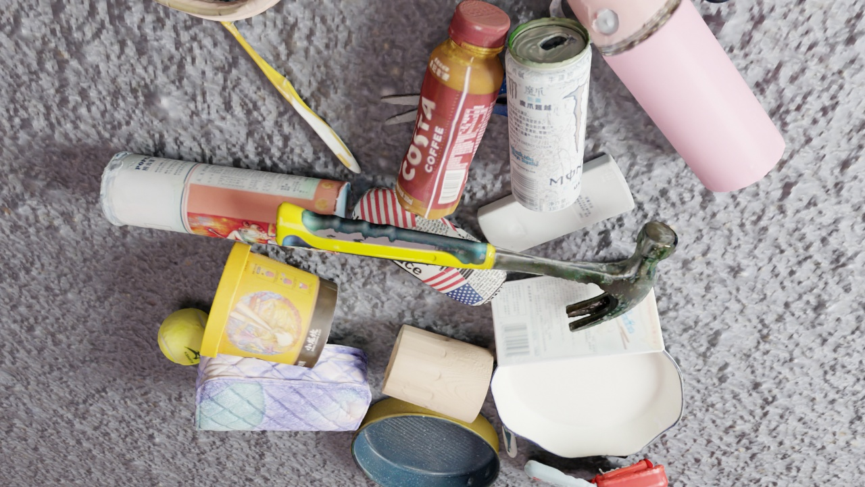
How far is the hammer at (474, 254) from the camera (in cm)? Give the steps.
Opposite edges: (276, 236), (669, 254)
Physical span across the line of sight ≈ 33.7 cm
Span in pixels = √((669 - 276)² + (254 - 236)²) = 393 px
Focal length ≈ 620 px
Distance = focal length · physical span / span in pixels = 620 · 33.7 / 393 = 53.2 cm
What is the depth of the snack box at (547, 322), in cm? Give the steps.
Opposite edges: (493, 323), (657, 309)
Physical span across the line of sight ≈ 16.0 cm
Span in pixels = √((657 - 493)² + (323 - 309)²) = 165 px
Distance = focal length · physical span / span in pixels = 620 · 16.0 / 165 = 60.1 cm
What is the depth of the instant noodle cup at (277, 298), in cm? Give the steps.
Opposite edges: (214, 295), (329, 333)
Physical span across the line of sight ≈ 12.5 cm
Span in pixels = √((329 - 214)² + (333 - 295)²) = 121 px
Distance = focal length · physical span / span in pixels = 620 · 12.5 / 121 = 64.0 cm
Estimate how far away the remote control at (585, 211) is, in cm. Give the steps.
Opposite edges: (485, 237), (624, 179)
Physical span across the line of sight ≈ 13.7 cm
Span in pixels = √((624 - 485)² + (237 - 179)²) = 151 px
Distance = focal length · physical span / span in pixels = 620 · 13.7 / 151 = 56.3 cm
